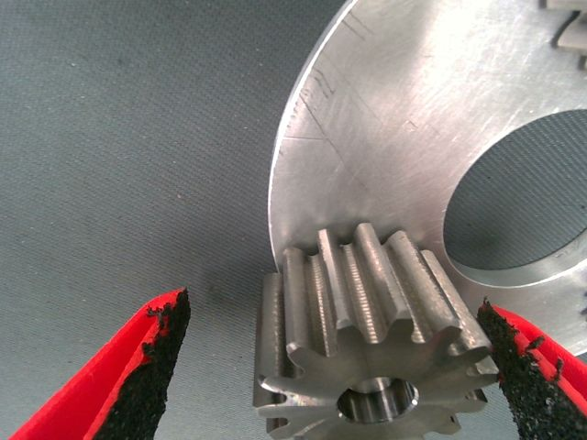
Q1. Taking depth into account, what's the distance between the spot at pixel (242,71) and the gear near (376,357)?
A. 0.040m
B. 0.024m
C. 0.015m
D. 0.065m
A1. D

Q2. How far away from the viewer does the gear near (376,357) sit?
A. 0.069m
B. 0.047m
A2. A

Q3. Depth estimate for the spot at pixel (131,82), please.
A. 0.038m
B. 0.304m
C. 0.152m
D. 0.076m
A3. D

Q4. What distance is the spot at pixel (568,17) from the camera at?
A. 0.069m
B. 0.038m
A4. A

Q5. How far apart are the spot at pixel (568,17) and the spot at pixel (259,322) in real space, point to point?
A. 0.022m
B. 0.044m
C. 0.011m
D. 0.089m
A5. D

